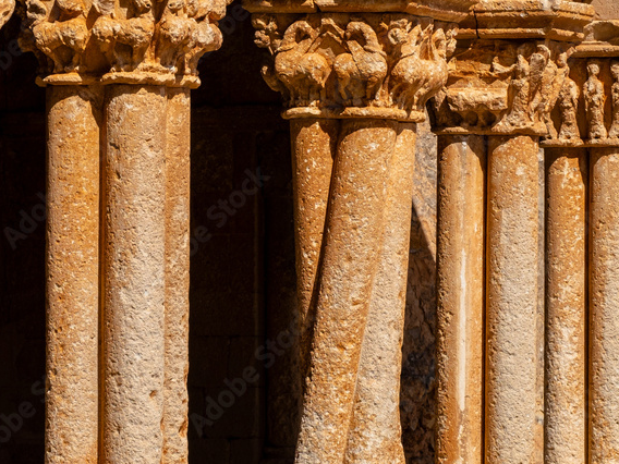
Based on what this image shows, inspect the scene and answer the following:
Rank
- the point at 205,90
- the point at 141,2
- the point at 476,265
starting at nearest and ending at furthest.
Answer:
1. the point at 141,2
2. the point at 476,265
3. the point at 205,90

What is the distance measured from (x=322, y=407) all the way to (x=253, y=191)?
7.86 meters

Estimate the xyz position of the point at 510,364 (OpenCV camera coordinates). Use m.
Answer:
(0.83, 0.55, 18.16)

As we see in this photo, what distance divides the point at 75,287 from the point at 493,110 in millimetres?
4924

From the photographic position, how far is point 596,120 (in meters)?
20.4

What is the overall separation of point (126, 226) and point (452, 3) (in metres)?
2.68

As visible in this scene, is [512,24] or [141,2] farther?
[512,24]

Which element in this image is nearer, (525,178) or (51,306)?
(51,306)

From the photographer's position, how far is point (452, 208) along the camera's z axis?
18110mm

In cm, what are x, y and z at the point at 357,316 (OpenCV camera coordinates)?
(17, 29, 1522)

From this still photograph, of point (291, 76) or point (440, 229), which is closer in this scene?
point (291, 76)

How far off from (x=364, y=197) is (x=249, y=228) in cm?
780

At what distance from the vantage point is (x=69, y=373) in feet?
44.1

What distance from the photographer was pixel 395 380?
15.5 metres

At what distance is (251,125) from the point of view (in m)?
22.9

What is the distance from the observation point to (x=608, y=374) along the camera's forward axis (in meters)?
20.5

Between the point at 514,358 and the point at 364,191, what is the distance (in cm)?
312

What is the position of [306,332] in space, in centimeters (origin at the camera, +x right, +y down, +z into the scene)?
(-1, 35, 1541)

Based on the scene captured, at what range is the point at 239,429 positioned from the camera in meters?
23.0

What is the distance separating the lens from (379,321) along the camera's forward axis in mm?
15352

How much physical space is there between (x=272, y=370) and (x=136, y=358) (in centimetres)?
959

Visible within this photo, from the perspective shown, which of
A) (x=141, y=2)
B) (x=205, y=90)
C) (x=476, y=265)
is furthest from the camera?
(x=205, y=90)

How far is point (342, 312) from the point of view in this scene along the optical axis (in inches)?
598
